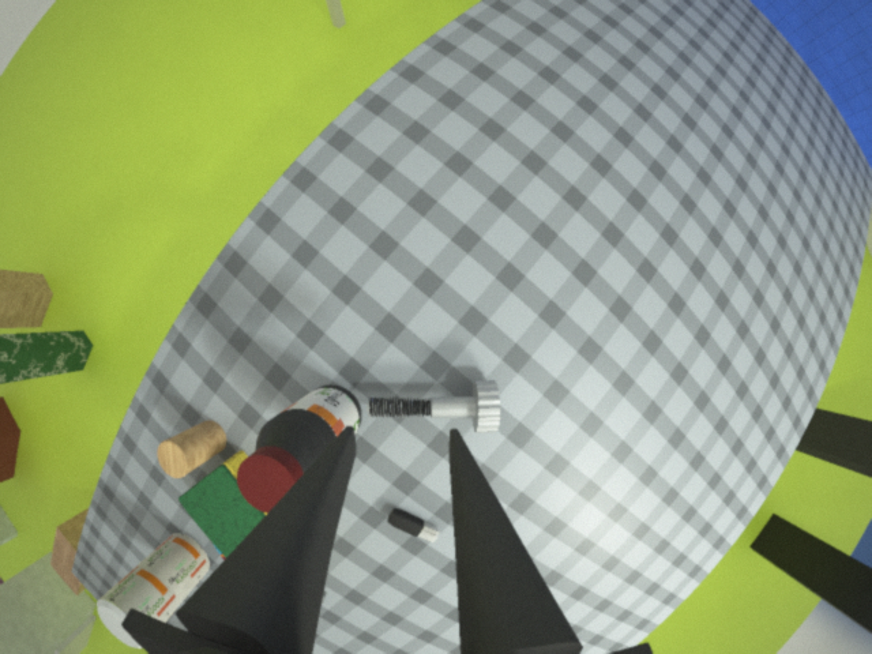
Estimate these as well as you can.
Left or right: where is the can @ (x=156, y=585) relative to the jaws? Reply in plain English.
Aligning the TCP with the can @ (x=156, y=585) requires a shift to the left.
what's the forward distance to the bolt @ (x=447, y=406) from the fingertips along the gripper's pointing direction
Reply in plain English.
Ignoring sideways offset, the bolt @ (x=447, y=406) is ahead of the fingertips along the gripper's axis by 0.11 meters.
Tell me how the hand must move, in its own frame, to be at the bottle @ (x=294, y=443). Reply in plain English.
Your fingertips get to the bottle @ (x=294, y=443) if you move the hand 0.06 meters left, 0.02 meters down and 0.02 meters forward.
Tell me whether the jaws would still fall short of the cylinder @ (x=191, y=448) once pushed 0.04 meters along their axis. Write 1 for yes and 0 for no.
1
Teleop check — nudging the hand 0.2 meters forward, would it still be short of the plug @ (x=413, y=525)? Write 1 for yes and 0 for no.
0
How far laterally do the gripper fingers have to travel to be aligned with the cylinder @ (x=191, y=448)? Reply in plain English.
Relative to the jaws, the side-to-side position of the cylinder @ (x=191, y=448) is 0.17 meters left.
